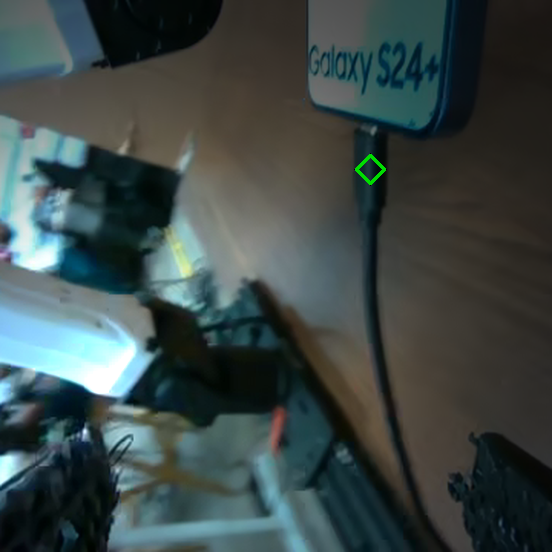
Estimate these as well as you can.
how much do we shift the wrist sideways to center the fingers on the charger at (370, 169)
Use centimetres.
Roughly 1.8 cm to the right for the charger at (370, 169).

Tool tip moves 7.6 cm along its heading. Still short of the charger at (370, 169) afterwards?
No.

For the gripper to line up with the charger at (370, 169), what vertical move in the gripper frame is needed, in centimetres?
A correction of 4.2 cm up.

